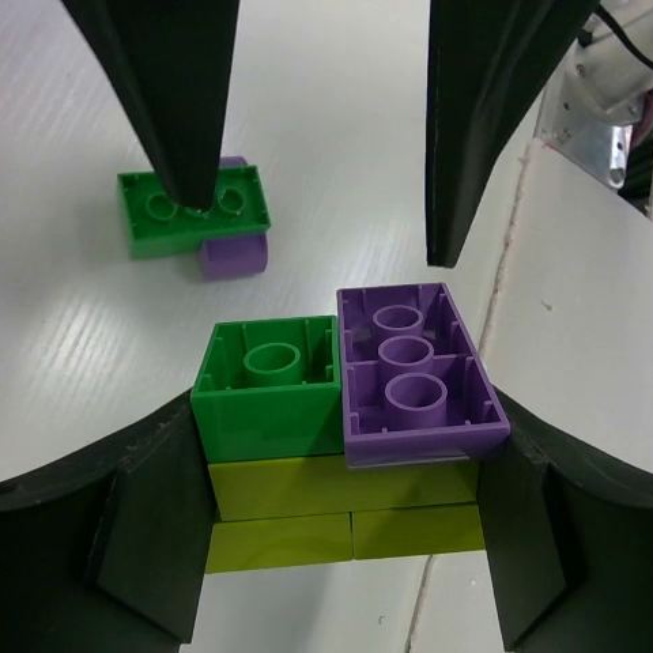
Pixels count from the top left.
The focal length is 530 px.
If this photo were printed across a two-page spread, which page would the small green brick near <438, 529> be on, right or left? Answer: right
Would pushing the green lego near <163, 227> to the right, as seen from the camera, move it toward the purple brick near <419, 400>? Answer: yes
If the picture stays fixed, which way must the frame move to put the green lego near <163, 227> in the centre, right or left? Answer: left
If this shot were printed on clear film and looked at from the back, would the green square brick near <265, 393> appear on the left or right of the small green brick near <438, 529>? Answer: right
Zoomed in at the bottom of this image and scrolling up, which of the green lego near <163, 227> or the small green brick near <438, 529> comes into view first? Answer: the small green brick
